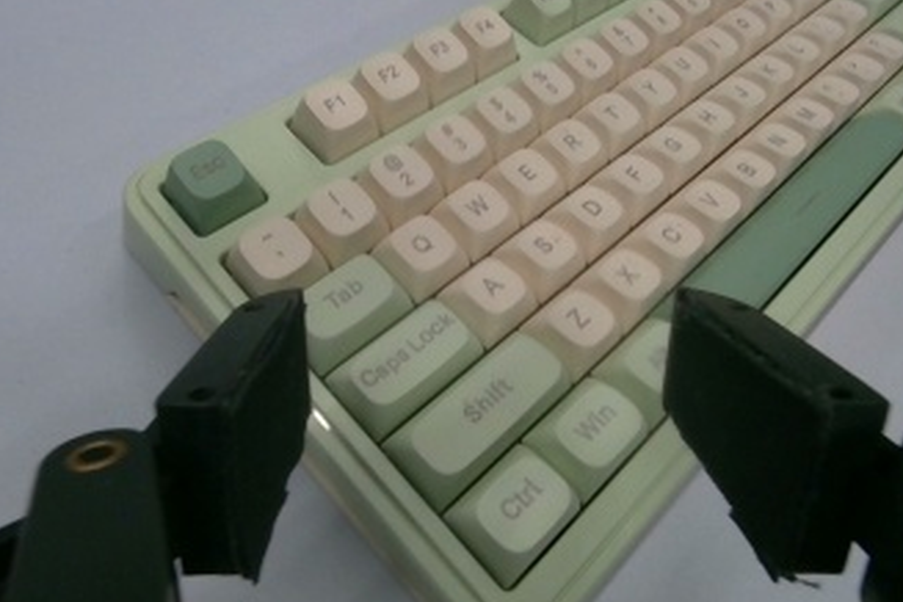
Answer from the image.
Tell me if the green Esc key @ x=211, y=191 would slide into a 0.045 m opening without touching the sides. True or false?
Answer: True.
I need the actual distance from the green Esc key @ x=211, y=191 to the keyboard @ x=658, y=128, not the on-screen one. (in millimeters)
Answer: 131 mm.
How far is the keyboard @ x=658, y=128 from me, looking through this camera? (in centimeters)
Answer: 18.2 cm.
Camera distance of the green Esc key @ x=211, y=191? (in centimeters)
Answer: 13.9 cm.
